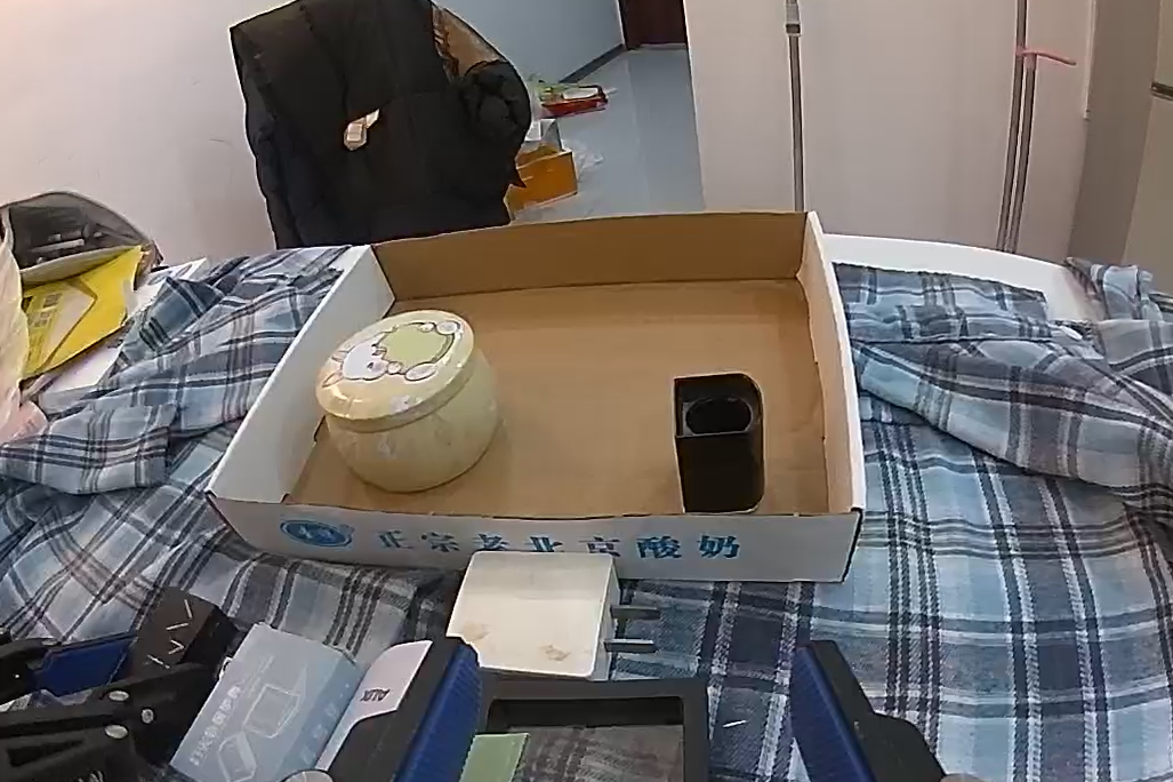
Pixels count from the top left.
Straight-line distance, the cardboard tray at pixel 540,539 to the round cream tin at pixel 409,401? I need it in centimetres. 7.5 centimeters.
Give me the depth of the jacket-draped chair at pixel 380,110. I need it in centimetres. 125.7 centimeters.
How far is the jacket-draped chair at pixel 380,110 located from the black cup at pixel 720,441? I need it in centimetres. 137.9 centimeters.
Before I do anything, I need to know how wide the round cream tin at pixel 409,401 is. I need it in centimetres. 7.0 centimeters.
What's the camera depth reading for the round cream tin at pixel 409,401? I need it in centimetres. 24.8 centimeters.
